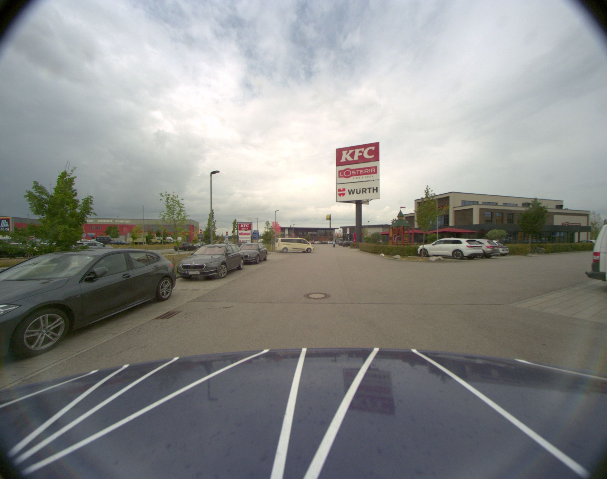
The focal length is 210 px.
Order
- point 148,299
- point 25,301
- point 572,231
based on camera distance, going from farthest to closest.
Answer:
point 572,231 → point 148,299 → point 25,301

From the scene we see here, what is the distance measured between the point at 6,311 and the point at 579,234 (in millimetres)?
65665

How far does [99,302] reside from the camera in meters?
3.83

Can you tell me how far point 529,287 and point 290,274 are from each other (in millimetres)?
9085

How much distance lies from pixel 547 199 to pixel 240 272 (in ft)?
199

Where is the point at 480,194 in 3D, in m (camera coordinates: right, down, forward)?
(30.25, -8.20, 36.59)

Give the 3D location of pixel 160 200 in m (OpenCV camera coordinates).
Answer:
(-10.43, -2.98, 15.44)

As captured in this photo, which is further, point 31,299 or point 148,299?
point 148,299

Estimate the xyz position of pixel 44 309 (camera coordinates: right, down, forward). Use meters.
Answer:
(-3.78, 0.98, 3.09)

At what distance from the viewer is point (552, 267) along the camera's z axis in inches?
479

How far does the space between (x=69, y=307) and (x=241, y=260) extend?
838 cm

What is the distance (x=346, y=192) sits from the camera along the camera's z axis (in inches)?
1616

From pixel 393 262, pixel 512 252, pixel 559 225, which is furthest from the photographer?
pixel 559 225

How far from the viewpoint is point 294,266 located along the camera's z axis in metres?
14.1

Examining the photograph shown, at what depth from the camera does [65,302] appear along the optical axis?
3.30 metres

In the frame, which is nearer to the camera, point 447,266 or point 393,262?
point 447,266

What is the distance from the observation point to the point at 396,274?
1012 centimetres

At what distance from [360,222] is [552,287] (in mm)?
34918

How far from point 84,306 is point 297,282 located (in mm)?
6000

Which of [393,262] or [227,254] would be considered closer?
[227,254]

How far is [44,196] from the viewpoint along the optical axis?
28.1ft

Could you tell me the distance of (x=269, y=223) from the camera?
42.7 m

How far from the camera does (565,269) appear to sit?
11.4 meters
